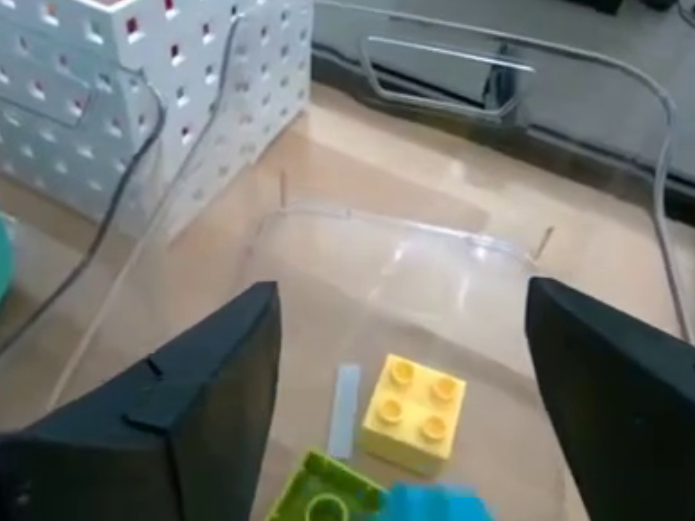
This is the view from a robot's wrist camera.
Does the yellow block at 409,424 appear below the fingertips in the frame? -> Yes.
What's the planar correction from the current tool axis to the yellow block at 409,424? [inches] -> 0.3 in to the right / 3.6 in down.
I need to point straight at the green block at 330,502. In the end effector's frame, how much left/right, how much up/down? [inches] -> 0.8 in to the left / 3.7 in down.
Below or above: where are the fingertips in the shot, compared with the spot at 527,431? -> Above.
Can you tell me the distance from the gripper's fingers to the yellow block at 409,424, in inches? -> 4.8 in.
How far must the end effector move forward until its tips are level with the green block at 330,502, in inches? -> 1.8 in.
